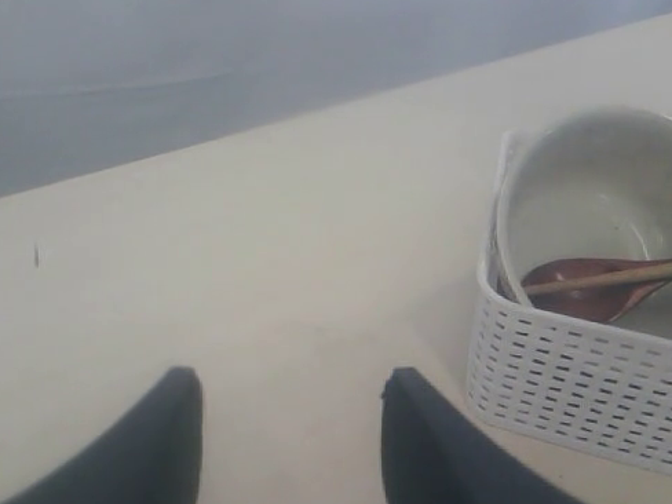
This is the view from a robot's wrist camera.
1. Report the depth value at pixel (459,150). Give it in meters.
0.555 m.
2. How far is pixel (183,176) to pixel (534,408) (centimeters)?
31.6 cm.
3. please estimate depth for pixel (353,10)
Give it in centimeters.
64.8 cm.
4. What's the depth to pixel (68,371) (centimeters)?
37.5 cm.
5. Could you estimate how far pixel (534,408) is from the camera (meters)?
0.345 m.
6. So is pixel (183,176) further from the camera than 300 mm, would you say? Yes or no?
Yes.
